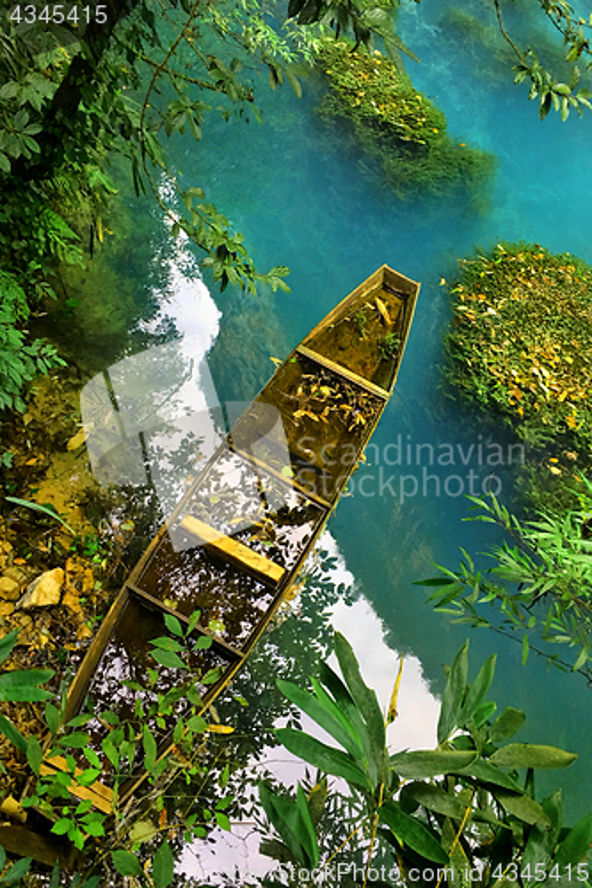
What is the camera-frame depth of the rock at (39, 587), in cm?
268.6
